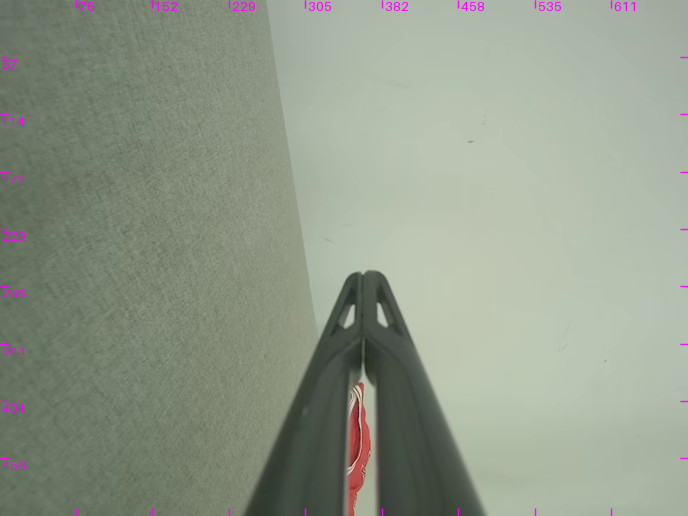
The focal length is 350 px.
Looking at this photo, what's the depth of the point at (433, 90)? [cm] 46.3
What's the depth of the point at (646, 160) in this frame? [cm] 45.8
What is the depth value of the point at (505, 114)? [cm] 46.0
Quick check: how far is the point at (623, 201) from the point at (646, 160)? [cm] 6.1
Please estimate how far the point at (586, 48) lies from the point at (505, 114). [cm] 11.7
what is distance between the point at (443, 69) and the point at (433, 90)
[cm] 2.7
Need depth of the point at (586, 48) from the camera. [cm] 41.7
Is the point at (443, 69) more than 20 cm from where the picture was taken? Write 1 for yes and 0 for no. 1
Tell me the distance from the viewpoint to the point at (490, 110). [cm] 46.2
